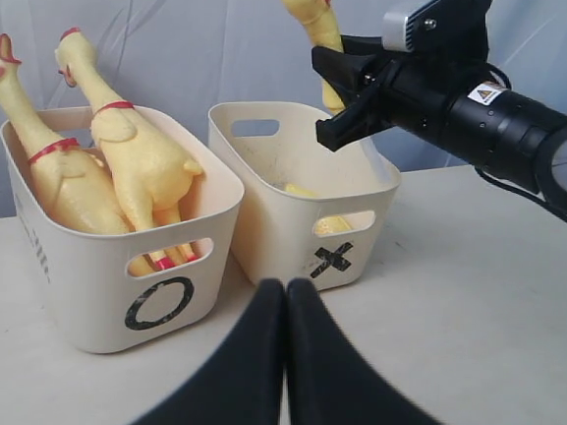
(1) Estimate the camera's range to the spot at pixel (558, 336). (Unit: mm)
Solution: Around 593 mm.
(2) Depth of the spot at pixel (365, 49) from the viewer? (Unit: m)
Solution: Around 0.417 m.
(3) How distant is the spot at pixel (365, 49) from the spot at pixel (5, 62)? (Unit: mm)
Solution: Around 349 mm.
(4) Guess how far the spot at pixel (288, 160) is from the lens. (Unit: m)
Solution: Around 0.716 m.
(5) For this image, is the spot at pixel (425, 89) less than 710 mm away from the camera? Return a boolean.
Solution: True
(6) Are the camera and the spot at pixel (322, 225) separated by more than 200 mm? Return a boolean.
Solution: True
